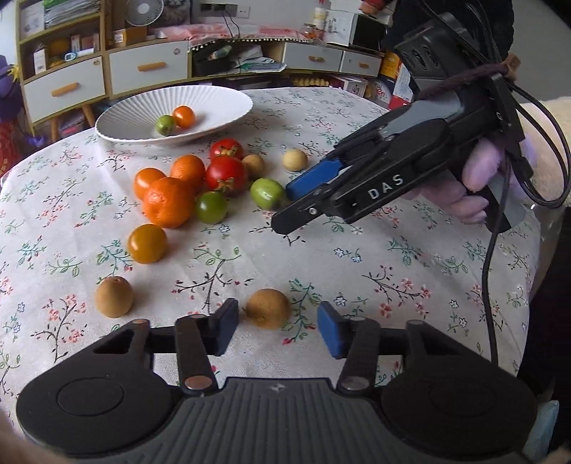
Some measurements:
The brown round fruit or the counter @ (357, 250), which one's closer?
the brown round fruit

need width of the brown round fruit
2.7 centimeters

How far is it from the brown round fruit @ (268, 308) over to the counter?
10.2 centimeters

